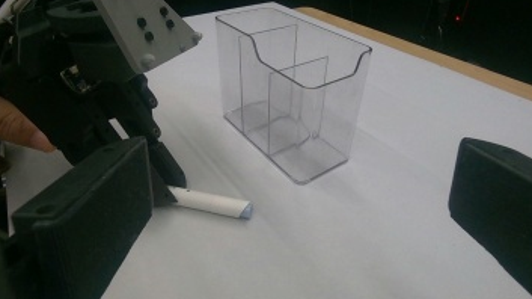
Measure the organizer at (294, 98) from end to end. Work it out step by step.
True size ≈ 12.6 cm
Edges: (268, 158), (297, 16)
Size in pixels = √((297 − 268)² + (158 − 16)²) = 145 px
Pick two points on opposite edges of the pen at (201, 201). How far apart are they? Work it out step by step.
True size ≈ 5.7 cm
Edges: (174, 196), (250, 211)
Size in pixels = √((250 − 174)² + (211 − 196)²) = 77 px
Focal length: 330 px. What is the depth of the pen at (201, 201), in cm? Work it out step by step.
Distance from the camera = focal length × true size / size in pixels = 330 × 5.7 / 77 = 24.4 cm
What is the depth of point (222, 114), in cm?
34.9
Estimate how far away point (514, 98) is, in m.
0.389
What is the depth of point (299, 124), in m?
0.230
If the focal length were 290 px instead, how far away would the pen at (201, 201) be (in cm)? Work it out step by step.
Distance from the camera = focal length × true size / size in pixels = 290 × 5.7 / 77 = 21.5 cm
